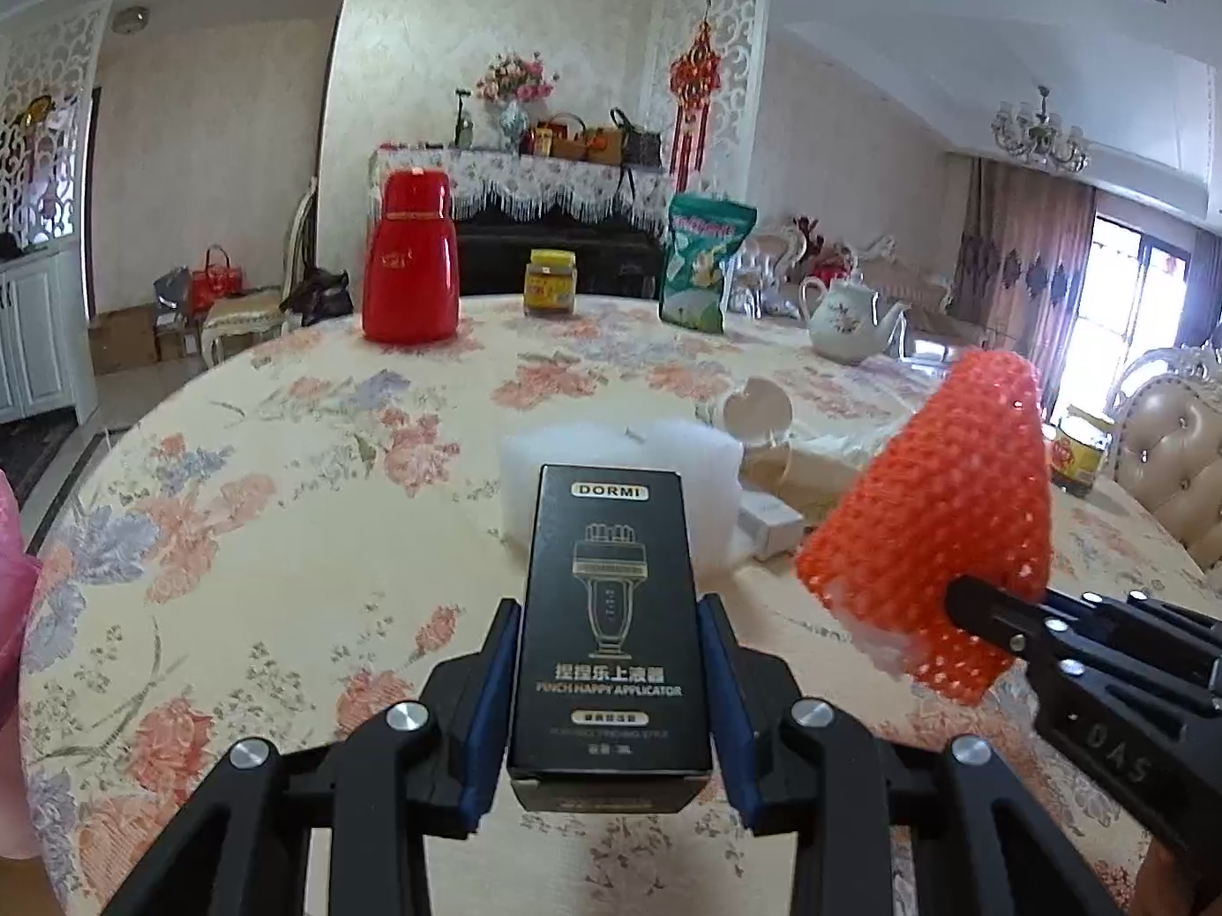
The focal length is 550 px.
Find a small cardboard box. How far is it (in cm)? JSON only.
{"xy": [611, 686], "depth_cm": 9.7}
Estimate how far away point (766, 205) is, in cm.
346.7
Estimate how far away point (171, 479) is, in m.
0.315
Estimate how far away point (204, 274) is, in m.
2.739
